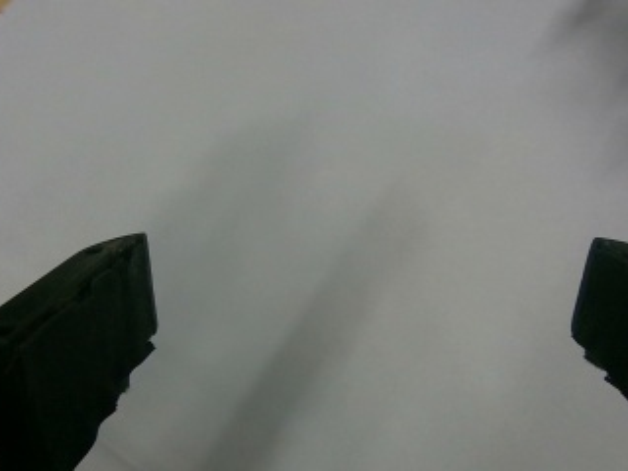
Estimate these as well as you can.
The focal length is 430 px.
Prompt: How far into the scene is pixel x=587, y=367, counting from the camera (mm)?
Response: About 220 millimeters from the camera.

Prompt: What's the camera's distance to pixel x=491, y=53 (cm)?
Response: It's 28.0 centimeters away.

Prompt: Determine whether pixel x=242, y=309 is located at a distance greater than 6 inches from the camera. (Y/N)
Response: Y

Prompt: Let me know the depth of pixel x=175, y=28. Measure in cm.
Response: 28.1 centimeters.

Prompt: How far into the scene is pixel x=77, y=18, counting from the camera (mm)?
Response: The camera is 282 millimeters from pixel x=77, y=18.

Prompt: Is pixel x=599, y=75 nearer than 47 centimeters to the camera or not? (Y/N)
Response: Y

